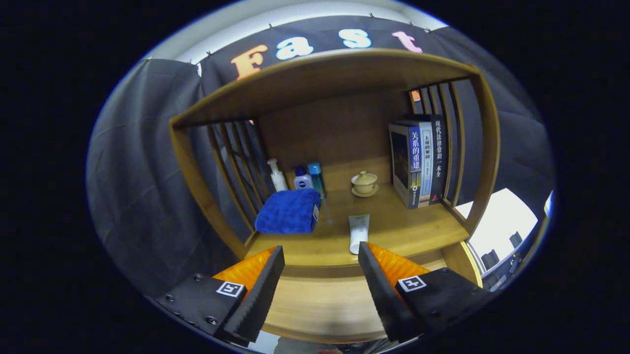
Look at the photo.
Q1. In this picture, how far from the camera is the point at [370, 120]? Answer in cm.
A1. 51.4 centimetres

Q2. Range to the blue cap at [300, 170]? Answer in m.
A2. 0.607 metres

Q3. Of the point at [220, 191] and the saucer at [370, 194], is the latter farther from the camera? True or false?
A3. false

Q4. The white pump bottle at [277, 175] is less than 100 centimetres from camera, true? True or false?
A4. true

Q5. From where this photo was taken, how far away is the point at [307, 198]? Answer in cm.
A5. 51.8 centimetres

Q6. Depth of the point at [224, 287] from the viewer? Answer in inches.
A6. 2.4 inches

